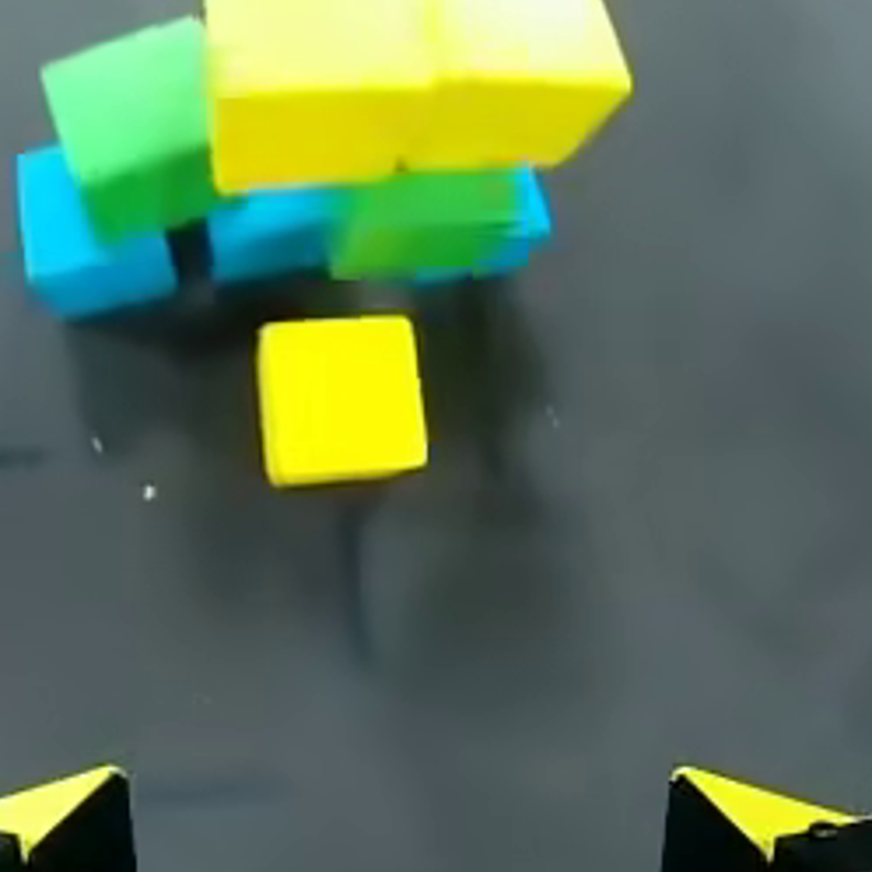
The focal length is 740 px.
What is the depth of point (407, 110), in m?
0.09
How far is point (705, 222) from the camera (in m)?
0.20
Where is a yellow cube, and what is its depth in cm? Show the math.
Position in the image: (337, 379)
Edges: (333, 321), (348, 482)
Apparent span = sqrt((348 - 333)^2 + (482 - 321)^2) = 162 px
Real span ≈ 3.2 cm
Depth = focal length * real span / apparent span = 740 * 3.2 / 162 = 14.6 cm
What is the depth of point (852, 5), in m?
0.22
